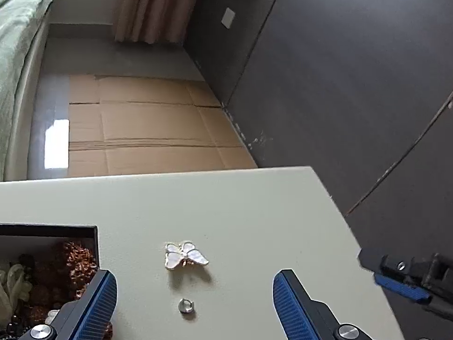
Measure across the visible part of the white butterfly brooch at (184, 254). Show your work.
True size ≈ 3.4 cm
Edges: (164, 257), (200, 252)
Size in pixels = sqrt((200 - 164)^2 + (257 - 252)^2) = 36 px
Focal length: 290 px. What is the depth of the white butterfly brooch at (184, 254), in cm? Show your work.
Distance from the camera = focal length * true size / size in pixels = 290 * 3.4 / 36 = 27.4 cm
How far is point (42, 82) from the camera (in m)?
1.050
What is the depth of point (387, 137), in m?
0.579
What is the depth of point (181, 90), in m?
1.281
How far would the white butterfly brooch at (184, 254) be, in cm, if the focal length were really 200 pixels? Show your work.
Distance from the camera = focal length * true size / size in pixels = 200 * 3.4 / 36 = 18.9 cm
